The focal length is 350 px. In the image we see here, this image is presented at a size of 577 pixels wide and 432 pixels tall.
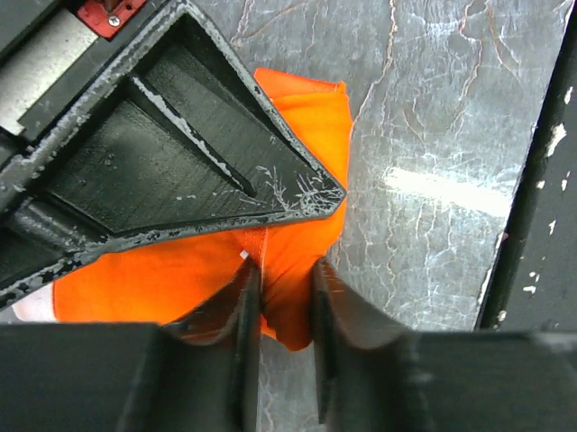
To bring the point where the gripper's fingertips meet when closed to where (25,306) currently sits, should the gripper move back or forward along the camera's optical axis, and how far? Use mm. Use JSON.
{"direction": "forward", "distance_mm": 28}

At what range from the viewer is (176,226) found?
0.10 m

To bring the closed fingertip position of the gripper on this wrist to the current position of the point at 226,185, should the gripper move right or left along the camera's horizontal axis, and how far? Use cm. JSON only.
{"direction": "left", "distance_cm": 1.8}

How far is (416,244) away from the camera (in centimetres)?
14.6

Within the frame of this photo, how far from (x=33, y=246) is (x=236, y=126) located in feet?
0.20

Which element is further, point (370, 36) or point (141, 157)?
point (370, 36)

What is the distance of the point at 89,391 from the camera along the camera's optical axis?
30mm

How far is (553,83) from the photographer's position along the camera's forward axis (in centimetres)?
13.9

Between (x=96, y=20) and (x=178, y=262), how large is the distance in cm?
9.9

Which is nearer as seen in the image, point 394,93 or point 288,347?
point 288,347

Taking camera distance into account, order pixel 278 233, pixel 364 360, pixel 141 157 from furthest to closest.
1. pixel 278 233
2. pixel 141 157
3. pixel 364 360

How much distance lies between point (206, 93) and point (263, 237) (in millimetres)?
52

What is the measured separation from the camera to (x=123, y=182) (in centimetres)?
9.1

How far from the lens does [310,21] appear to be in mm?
163

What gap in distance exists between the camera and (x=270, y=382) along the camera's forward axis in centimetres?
15.6

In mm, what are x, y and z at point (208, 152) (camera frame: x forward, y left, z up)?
(98, 24, 18)

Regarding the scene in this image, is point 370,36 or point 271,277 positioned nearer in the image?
point 271,277

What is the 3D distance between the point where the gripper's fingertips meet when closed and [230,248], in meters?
0.03

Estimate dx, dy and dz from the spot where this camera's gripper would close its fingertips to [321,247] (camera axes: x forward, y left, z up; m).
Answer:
(-0.018, -0.012, 0.008)

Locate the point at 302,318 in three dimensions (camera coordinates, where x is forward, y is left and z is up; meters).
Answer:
(0.129, -0.003, -0.037)

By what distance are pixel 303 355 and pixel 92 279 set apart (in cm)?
10.0

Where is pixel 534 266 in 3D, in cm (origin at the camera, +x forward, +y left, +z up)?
(13.6, -9.3, -1.9)

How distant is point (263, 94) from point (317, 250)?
0.06 metres

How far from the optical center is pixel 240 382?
79 mm

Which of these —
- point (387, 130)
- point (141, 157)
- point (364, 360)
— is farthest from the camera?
point (387, 130)

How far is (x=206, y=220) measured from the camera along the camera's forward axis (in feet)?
0.34
